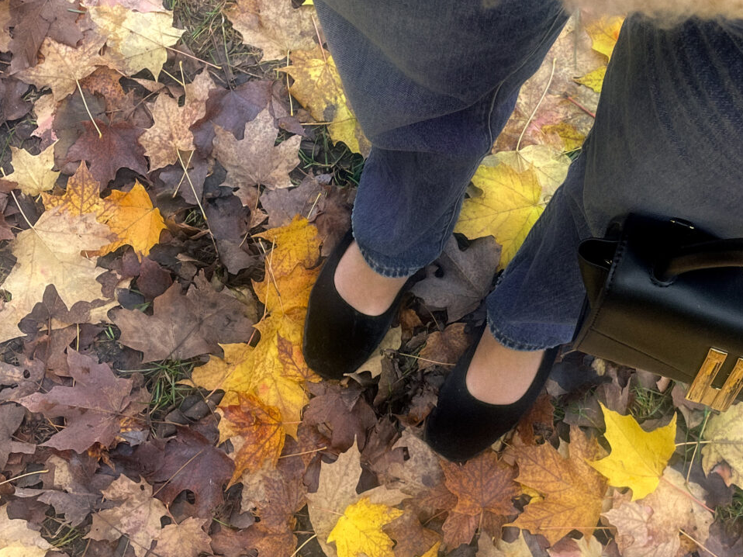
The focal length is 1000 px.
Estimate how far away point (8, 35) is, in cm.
112.3
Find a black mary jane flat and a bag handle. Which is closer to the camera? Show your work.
Black mary jane flat: pixel (341, 324), depth: about 101.6 cm
Bag handle: pixel (735, 257), depth: about 69.4 cm
Depths: 69.4 < 101.6
Closer: bag handle
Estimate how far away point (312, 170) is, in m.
1.125
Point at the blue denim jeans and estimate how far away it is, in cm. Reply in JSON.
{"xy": [643, 138], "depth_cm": 64.6}
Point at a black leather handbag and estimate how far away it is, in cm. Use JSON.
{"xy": [725, 326], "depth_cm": 76.2}
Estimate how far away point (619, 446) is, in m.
1.064
